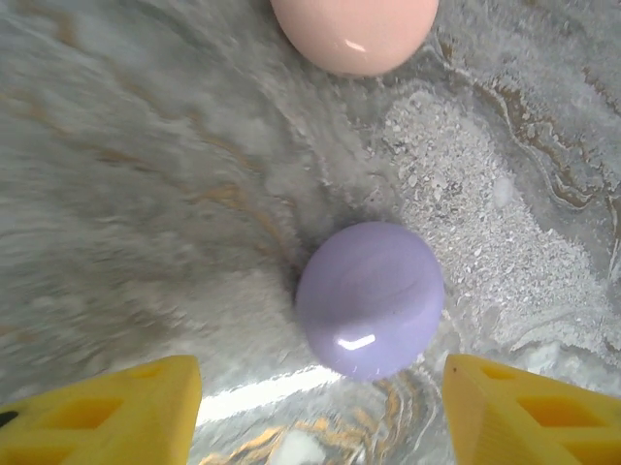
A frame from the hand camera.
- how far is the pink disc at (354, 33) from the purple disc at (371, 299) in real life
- roughly 7.1 centimeters
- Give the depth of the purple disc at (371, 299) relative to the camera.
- roughly 10.8 centimeters
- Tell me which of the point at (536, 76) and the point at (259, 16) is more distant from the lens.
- the point at (536, 76)
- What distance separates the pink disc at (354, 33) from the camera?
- roughly 9.6 centimeters
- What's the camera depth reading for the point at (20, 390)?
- roughly 9.2 centimeters
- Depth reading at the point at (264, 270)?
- roughly 11.6 centimeters
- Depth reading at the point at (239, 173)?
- roughly 10.8 centimeters
